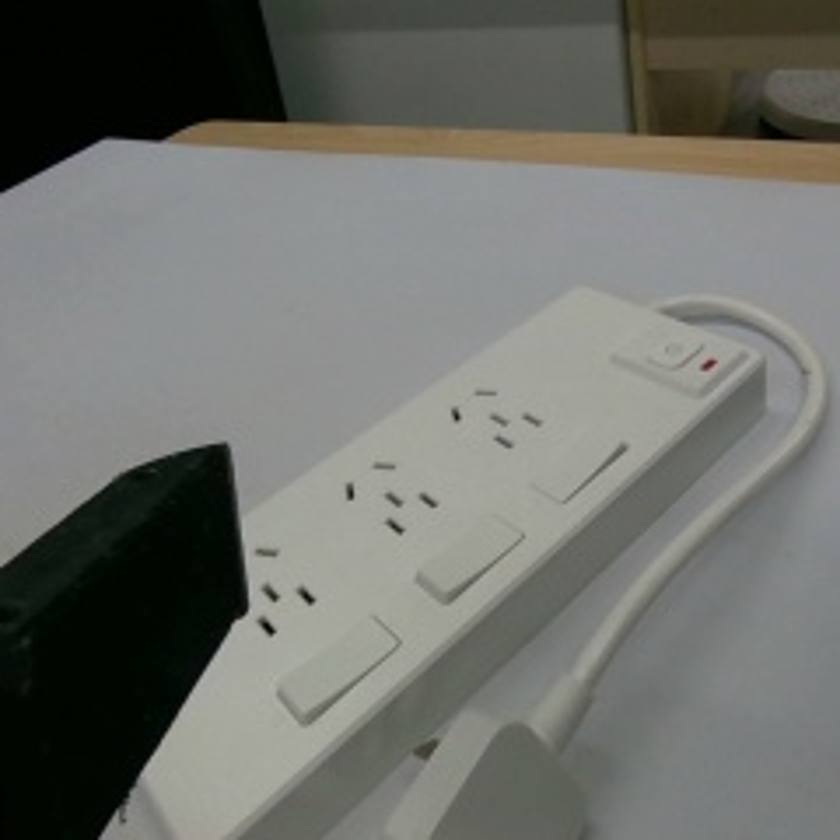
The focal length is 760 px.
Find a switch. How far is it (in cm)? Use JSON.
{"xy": [488, 540], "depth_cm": 20.7}
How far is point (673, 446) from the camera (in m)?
0.228
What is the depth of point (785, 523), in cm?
22.6
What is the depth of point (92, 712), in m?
0.067
